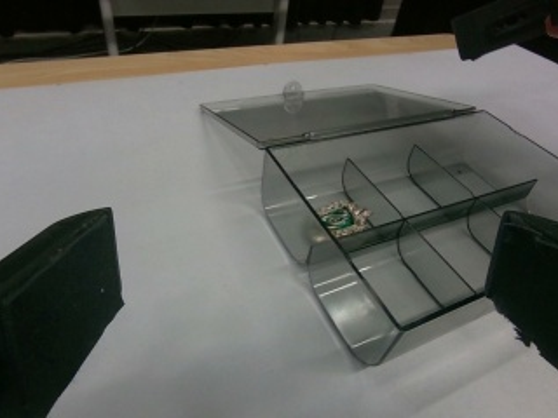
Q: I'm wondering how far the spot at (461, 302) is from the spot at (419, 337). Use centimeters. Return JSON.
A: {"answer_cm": 2}
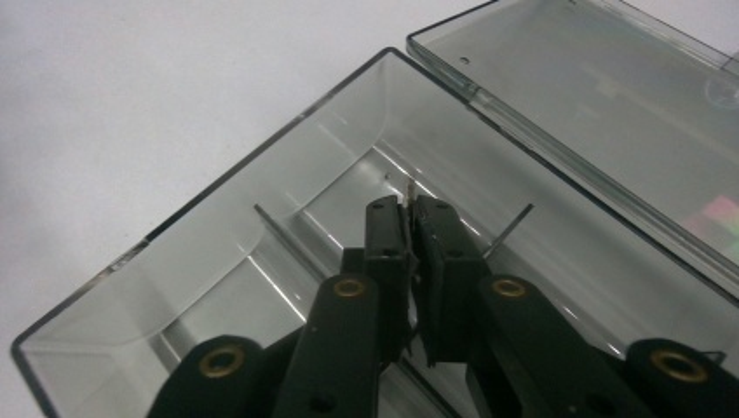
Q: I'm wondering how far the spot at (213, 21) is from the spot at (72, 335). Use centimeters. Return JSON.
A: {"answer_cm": 15}
